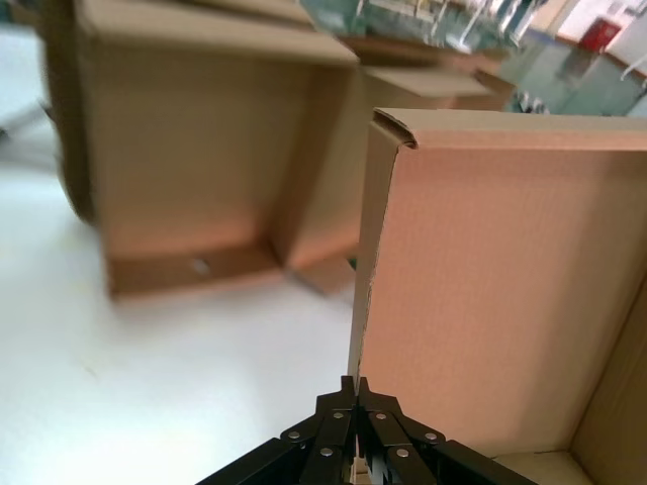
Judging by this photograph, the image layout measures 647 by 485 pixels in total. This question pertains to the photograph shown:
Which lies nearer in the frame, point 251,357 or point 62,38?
point 62,38

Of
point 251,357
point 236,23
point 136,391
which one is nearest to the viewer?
point 236,23

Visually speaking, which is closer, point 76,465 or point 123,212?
point 76,465

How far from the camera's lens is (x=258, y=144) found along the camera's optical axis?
14.12 inches

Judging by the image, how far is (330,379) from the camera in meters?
0.389

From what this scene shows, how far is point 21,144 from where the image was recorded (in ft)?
1.491

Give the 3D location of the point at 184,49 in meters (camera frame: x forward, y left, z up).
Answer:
(0.235, 0.084, 0.117)

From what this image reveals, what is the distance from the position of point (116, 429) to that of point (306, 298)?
0.714ft

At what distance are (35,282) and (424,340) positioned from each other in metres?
0.341

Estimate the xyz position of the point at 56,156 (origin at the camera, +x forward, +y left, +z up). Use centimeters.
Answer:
(46.0, 31.7, 10.4)

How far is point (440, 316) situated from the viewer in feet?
0.660

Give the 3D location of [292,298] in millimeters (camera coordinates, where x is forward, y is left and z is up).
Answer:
(438, 36, -59)

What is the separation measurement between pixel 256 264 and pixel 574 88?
16.786ft

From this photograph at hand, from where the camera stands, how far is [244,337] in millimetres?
387

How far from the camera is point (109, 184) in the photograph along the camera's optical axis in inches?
12.34

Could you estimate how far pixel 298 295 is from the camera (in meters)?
0.444

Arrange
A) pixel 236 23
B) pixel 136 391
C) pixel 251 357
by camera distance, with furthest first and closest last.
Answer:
pixel 251 357 → pixel 136 391 → pixel 236 23

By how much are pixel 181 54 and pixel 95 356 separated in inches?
9.74

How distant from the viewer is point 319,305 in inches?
17.53

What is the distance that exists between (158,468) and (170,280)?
0.168 meters

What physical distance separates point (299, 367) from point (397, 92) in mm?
264

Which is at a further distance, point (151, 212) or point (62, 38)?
point (151, 212)

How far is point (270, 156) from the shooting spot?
376 mm
